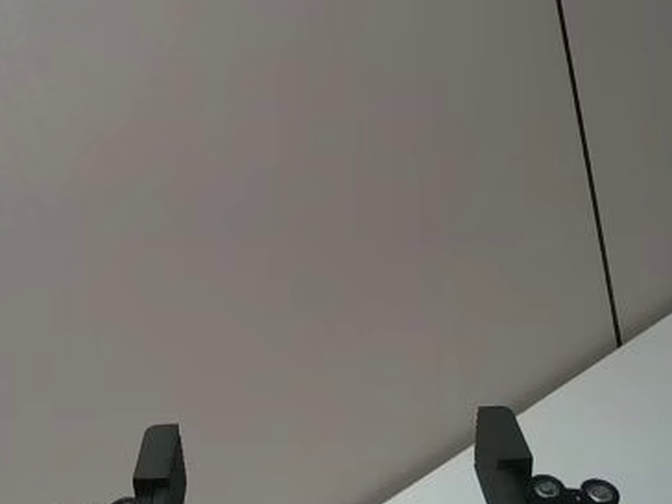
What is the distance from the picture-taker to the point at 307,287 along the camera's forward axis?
15.82 inches

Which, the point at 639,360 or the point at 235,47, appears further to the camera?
the point at 639,360

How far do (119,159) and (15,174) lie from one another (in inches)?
1.84

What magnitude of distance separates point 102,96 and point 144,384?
0.144 metres

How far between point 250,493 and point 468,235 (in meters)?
0.197

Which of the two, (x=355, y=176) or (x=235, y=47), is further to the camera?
(x=355, y=176)

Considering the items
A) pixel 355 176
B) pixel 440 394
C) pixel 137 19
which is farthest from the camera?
pixel 440 394

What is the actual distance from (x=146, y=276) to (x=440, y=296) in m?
0.183

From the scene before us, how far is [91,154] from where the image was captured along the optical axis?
12.97 inches

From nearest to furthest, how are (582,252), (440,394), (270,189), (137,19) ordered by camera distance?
(137,19) < (270,189) < (440,394) < (582,252)

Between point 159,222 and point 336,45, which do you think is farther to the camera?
point 336,45

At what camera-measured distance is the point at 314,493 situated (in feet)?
1.408

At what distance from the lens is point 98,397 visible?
354mm

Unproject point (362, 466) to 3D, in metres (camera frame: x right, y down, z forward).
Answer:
(0.015, 0.126, 0.443)

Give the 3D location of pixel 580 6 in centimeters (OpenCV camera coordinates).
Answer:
(15.6, -15.7, 46.2)

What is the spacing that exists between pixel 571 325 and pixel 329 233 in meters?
0.207

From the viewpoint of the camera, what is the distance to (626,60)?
491 mm

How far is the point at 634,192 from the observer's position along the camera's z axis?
519 mm

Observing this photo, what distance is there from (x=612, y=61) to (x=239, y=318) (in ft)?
0.989

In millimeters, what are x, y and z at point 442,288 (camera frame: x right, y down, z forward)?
(64, 22, 450)

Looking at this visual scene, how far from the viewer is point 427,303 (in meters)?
0.446

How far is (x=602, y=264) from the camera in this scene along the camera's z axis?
519 millimetres

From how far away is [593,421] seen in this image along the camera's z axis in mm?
463
